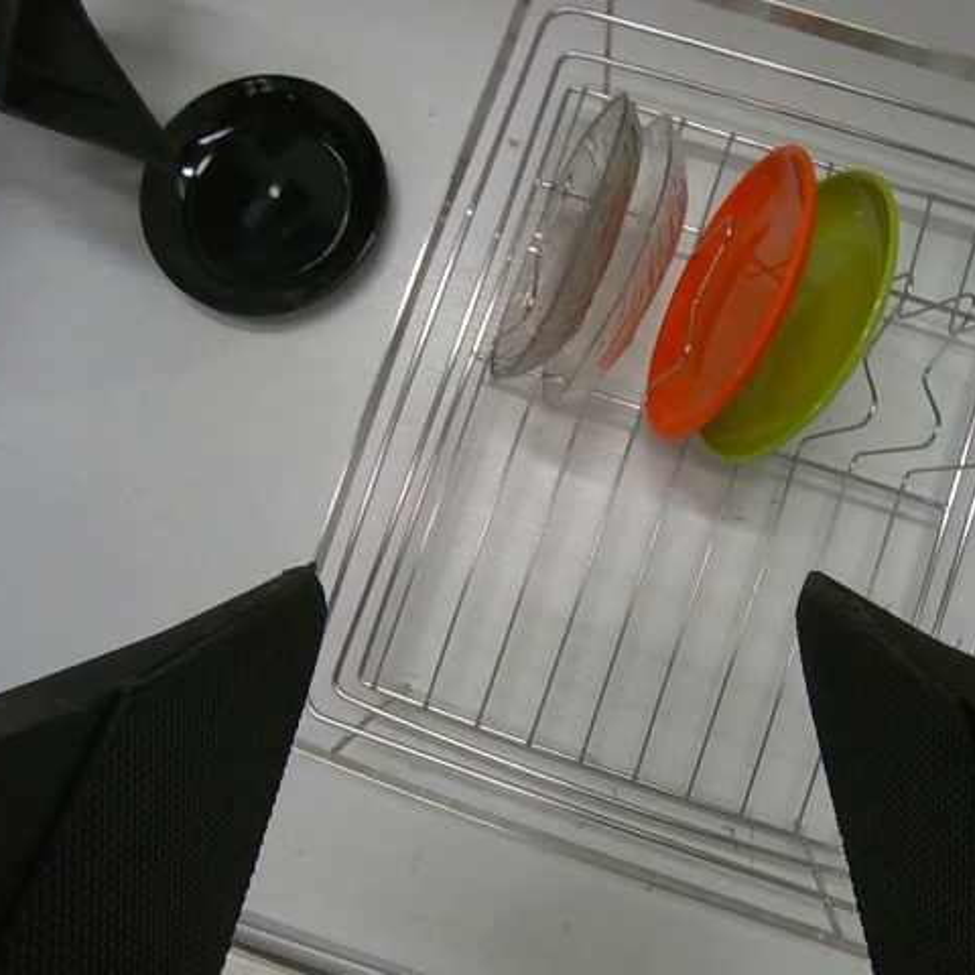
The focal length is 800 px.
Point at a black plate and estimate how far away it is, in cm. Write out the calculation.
Location: (263, 218)
Edge pixels: (209, 306), (318, 86)
Apparent size = √((318 − 209)² + (306 − 86)²) = 246 px
True size ≈ 15.0 cm
Distance from the camera = focal length × true size ÷ apparent size = 800 × 15.0 ÷ 246 = 48.8 cm
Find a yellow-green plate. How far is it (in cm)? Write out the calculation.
Location: (841, 299)
Edge pixels: (752, 458), (884, 181)
Apparent size = √((884 − 752)² + (458 − 181)²) = 307 px
True size ≈ 13.4 cm
Distance from the camera = focal length × true size ÷ apparent size = 800 × 13.4 ÷ 307 = 34.9 cm
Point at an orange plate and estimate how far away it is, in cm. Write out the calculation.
Location: (738, 285)
Edge pixels: (662, 436), (805, 151)
Apparent size = √((805 − 662)² + (436 − 151)²) = 319 px
True size ≈ 14.4 cm
Distance from the camera = focal length × true size ÷ apparent size = 800 × 14.4 ÷ 319 = 36.1 cm
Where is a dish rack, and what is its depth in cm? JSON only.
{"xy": [561, 651], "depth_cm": 45.6}
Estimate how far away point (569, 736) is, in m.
0.454
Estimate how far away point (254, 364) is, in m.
0.481
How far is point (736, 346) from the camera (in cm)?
36.5
